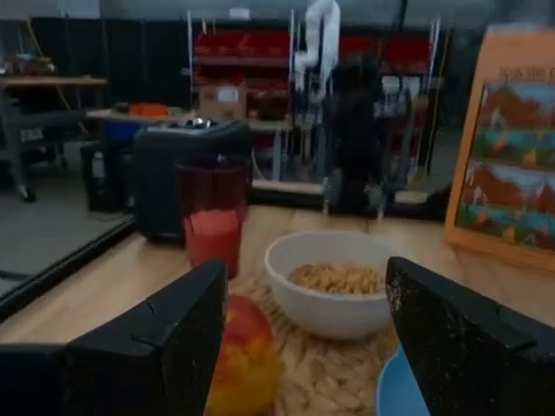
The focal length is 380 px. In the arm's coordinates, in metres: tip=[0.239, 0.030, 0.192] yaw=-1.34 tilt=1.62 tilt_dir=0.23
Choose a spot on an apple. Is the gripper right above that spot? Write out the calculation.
Apple: at (245, 358)
Where the gripper would land: below the picture
Gap right in the picture ≈ -0.030 m
Gap up in the picture ≈ 0.112 m
Picture right, in the arm's axes = (cos(yaw), sin(yaw)) = (cos(-1.34), sin(-1.34)) = (0.229, -0.973)
Picture up, in the arm's axes = (-sin(yaw), cos(yaw)) = (0.973, 0.229)
Move = gap right · picture right + gap up · picture up = -0.030 · (0.229, -0.973) + 0.112 · (0.973, 0.229) = (0.102, 0.055) m
New position = tip + move = (0.239, 0.030) + (0.102, 0.055) = (0.341, 0.085) m
Distance to move = √(0.102² + 0.055²) = 0.116 m
Lined up (within 0.02 m)? 0.116 ≥ 0.02, so no
